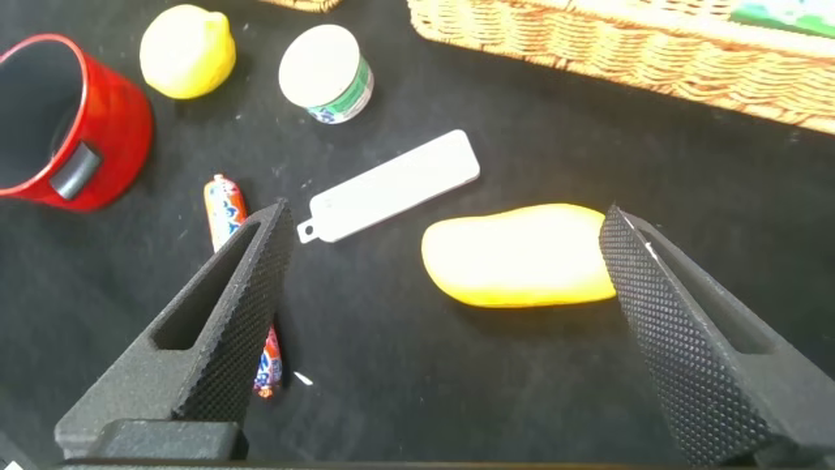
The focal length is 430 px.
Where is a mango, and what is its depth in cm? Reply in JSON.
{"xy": [523, 255], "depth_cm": 23.3}
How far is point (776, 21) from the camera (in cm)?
23.5
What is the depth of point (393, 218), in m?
0.312
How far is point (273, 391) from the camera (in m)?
0.306
